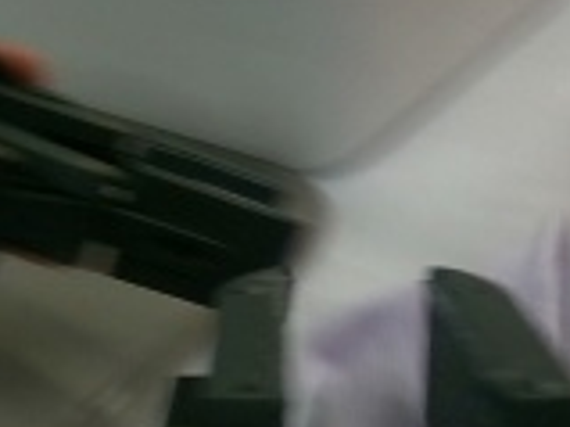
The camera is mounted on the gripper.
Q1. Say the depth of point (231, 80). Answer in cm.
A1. Around 28.0 cm.

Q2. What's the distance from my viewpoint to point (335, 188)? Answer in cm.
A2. Around 28.7 cm.

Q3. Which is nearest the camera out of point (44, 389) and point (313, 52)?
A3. Point (44, 389).

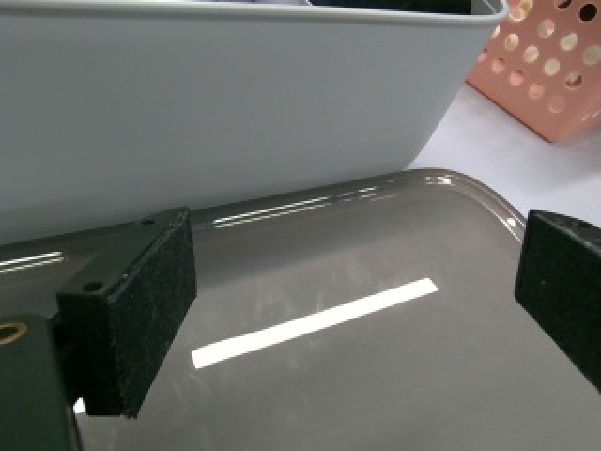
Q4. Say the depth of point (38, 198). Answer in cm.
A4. Around 11.2 cm.

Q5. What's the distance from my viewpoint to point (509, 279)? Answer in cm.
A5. Around 16.1 cm.

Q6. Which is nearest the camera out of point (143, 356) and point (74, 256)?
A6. Point (143, 356).

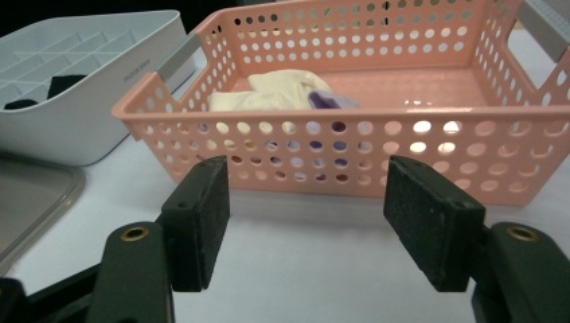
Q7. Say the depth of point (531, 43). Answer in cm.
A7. Around 32.2 cm.

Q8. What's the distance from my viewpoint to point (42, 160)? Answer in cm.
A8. Around 31.5 cm.

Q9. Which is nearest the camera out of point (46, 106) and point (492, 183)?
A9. Point (492, 183).

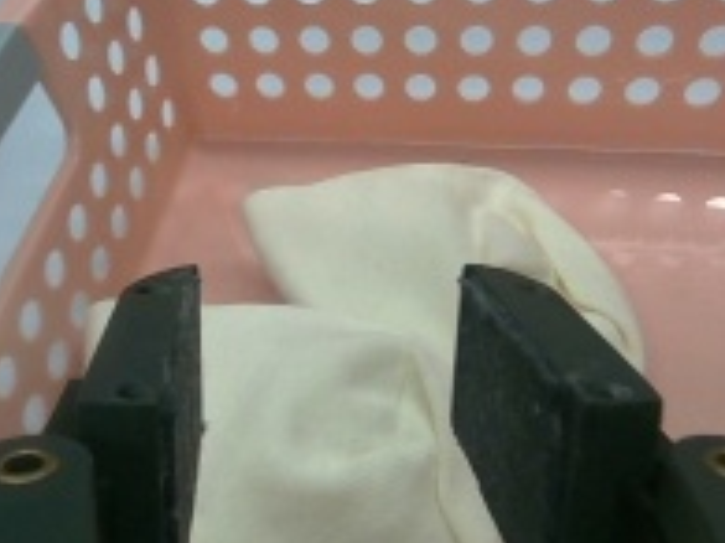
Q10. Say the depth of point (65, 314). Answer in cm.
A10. Around 18.6 cm.

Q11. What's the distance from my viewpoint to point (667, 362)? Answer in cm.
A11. Around 19.9 cm.

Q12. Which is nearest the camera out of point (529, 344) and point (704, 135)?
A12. Point (529, 344).

